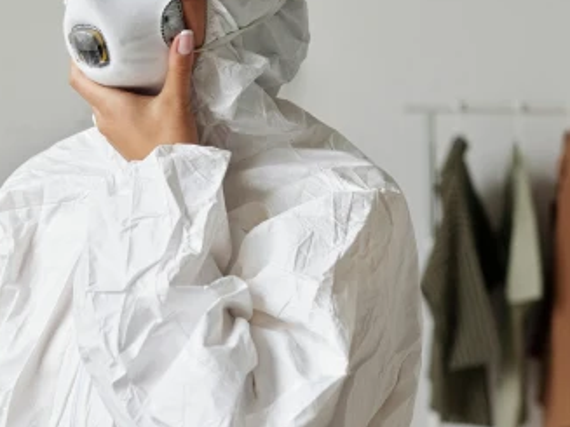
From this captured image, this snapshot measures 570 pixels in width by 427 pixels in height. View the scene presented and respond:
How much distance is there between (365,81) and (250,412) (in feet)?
8.11

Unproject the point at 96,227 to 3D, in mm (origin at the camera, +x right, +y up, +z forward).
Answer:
(-177, -13, 1113)

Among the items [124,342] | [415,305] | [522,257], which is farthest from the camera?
[522,257]

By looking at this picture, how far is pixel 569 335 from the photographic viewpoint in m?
3.16

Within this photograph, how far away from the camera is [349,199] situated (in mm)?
1139

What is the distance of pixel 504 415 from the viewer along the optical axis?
3.22m

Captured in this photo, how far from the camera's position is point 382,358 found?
116cm

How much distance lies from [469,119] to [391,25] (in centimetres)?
35

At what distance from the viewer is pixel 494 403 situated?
3.33 metres

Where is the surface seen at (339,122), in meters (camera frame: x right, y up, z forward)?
(0.15, 0.26, 3.43)

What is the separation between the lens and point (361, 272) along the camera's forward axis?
3.68 ft

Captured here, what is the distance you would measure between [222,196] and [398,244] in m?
0.19

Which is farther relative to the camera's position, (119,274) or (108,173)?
(108,173)

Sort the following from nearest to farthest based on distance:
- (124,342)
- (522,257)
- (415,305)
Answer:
1. (124,342)
2. (415,305)
3. (522,257)

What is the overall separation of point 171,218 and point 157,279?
60 millimetres

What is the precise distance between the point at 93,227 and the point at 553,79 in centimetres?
261

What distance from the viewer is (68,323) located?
48.3 inches

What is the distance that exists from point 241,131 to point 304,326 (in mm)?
256

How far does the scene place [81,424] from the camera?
116 cm

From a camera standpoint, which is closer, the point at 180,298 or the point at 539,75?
the point at 180,298

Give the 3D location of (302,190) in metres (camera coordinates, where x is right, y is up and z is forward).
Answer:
(0.02, 0.02, 1.18)

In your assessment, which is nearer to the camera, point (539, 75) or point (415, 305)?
point (415, 305)

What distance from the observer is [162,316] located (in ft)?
3.43
